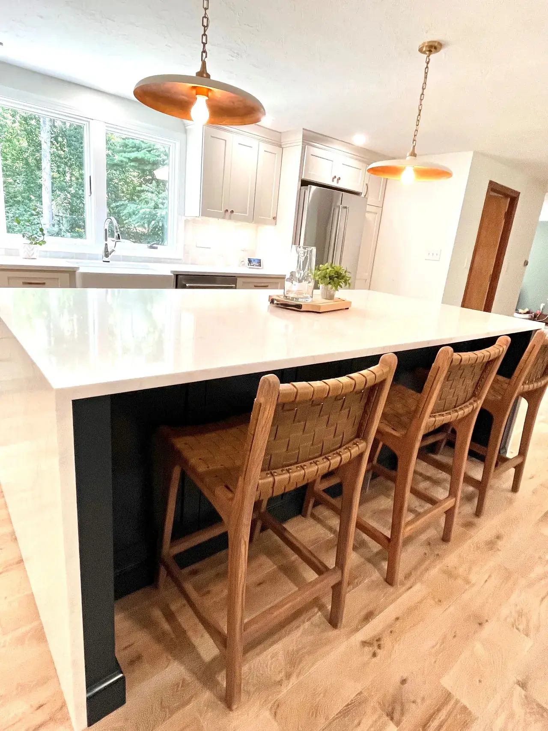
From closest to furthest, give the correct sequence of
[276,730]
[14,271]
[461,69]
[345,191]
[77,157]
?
1. [276,730]
2. [461,69]
3. [14,271]
4. [77,157]
5. [345,191]

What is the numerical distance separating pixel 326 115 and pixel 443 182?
5.43ft

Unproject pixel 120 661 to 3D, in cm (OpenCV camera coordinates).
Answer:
(-45, 87, 122)

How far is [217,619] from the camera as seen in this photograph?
1386mm

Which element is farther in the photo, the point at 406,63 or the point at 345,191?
the point at 345,191

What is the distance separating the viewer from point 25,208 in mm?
3498

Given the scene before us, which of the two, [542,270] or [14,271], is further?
[542,270]

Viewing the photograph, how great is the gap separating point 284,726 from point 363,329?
3.98 ft

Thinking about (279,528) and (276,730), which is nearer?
(276,730)

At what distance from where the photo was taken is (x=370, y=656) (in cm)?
130

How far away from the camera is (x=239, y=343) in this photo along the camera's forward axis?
3.78 feet

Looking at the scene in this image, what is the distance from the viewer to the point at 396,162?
2.02 meters

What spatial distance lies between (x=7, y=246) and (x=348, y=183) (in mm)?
3437

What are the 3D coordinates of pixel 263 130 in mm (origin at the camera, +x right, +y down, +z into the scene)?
(-105, -2343, 4141)

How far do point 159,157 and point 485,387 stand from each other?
12.5 feet

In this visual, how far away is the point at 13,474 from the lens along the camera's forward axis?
1.44m

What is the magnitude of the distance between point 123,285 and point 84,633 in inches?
112

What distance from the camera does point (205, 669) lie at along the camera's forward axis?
1224 millimetres

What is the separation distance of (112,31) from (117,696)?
3154 mm

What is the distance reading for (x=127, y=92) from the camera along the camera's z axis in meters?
3.49

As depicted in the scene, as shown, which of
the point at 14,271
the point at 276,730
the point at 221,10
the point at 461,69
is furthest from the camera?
the point at 14,271

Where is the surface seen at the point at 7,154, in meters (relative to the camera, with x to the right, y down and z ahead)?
(-2.14, -1.70, 3.35)

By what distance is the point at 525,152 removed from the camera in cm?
419
